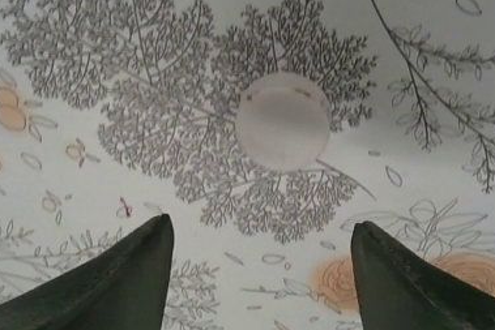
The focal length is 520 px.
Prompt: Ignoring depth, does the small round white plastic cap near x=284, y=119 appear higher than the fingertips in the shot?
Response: yes

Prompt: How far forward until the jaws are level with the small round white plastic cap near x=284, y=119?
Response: 37 mm

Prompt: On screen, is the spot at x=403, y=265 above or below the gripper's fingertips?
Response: below

